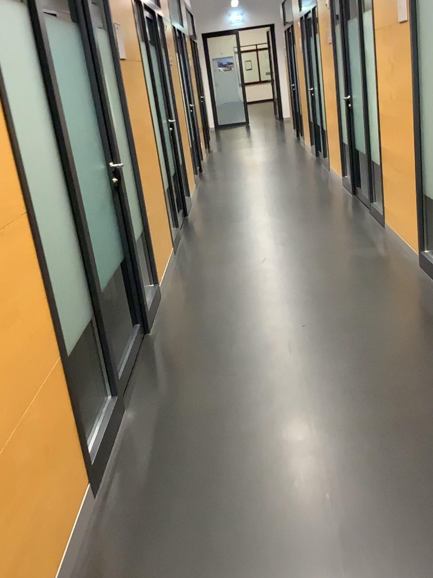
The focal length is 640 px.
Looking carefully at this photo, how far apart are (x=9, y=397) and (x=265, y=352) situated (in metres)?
1.78

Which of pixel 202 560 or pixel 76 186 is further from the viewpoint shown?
pixel 76 186

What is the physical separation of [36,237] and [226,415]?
117 cm

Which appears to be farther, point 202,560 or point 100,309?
point 100,309

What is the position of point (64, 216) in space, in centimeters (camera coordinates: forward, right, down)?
(253, -60, -28)

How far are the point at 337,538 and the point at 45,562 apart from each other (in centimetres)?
87

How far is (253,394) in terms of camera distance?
2.94m

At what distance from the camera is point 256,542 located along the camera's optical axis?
80.1 inches

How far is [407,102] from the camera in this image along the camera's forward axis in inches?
163

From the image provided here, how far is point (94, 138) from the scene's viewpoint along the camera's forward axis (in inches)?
133

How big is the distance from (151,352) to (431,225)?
1877mm

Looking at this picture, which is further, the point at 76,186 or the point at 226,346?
the point at 226,346

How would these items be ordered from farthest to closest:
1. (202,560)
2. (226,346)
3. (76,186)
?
(226,346) → (76,186) → (202,560)

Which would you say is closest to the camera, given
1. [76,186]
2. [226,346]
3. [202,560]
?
[202,560]

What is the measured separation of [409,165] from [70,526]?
321cm

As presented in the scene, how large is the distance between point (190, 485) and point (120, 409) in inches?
27.4

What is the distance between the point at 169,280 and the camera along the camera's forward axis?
4753mm

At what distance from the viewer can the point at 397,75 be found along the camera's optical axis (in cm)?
421

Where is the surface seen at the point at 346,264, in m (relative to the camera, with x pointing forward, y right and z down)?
(4.49, 0.92, -0.17)

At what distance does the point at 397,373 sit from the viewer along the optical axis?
2.93m

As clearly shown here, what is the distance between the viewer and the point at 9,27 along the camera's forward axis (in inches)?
83.4

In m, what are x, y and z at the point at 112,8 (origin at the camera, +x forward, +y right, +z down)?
(3.91, -0.64, -1.72)

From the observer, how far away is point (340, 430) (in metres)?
2.55
